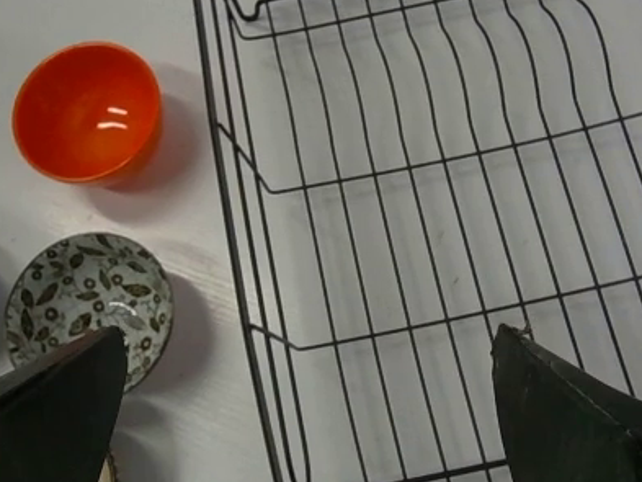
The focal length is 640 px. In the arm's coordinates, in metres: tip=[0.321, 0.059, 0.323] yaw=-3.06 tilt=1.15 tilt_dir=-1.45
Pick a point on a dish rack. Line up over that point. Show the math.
Dish rack: at (490, 113)
Going straight down, the gripper lands at: (364, 410)
Offset right in the picture ~ 0.099 m
Offset up in the picture ~ 0.222 m
Picture right, in the arm's axes = (cos(yaw), sin(yaw)) = (cos(-3.06), sin(-3.06)) = (-0.997, -0.082)
Picture up, in the arm's axes = (-sin(yaw), cos(yaw)) = (0.082, -0.997)
Move = offset right * picture right + offset up * picture up = 0.099 * (-0.997, -0.082) + 0.222 * (0.082, -0.997) = (-0.080, -0.229) m
New position = tip + move = (0.321, 0.059) + (-0.080, -0.229) = (0.241, -0.170) m
Distance to move = sqrt((-0.080)**2 + (-0.229)**2) = 0.243 m
Lined up before the move (within 0.02 m)? 0.243 >= 0.02, so no
